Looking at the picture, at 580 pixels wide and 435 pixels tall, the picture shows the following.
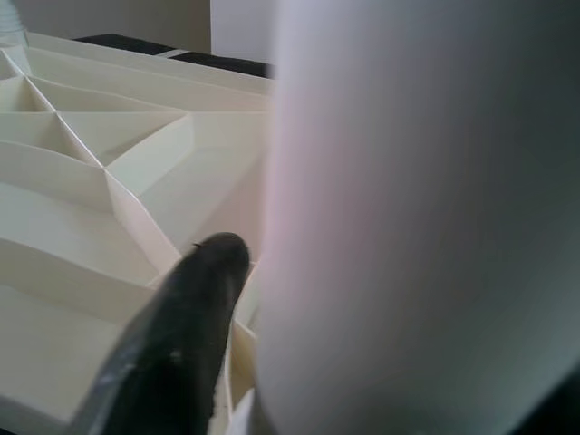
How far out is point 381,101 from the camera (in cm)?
6.0

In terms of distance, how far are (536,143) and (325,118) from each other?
31 mm

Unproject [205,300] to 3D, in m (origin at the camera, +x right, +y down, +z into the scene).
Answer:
(-0.016, 0.016, 0.067)

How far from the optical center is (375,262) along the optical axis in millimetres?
69

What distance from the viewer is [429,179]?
6.2cm

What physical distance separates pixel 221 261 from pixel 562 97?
0.210 ft

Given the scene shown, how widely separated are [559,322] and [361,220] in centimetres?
3.7

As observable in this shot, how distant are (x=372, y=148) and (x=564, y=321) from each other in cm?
4.4

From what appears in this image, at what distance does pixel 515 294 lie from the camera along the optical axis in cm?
6.2

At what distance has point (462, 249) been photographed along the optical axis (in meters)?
0.06

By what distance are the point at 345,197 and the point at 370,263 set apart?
0.045 ft

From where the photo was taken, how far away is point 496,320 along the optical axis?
2.57 inches

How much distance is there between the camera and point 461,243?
0.204 ft

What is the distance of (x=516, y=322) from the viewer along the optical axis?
6.4 centimetres

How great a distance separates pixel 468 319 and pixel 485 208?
0.02m

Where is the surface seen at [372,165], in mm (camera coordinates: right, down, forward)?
(14, -8, 64)

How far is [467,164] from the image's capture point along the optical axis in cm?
5.9

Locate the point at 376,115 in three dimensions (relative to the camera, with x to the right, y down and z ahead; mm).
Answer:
(14, -16, 61)
